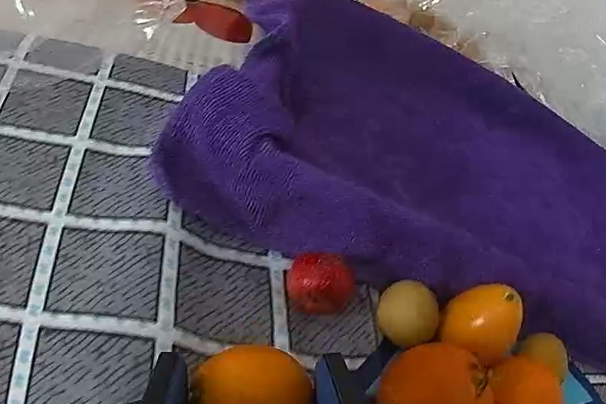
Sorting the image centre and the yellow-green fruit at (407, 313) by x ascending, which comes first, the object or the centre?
the centre
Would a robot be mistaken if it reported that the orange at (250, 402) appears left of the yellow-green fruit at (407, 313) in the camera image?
no
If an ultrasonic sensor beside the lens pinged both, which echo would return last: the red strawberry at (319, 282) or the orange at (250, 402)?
the red strawberry
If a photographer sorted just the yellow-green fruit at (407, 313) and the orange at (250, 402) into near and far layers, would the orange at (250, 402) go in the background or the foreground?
the foreground
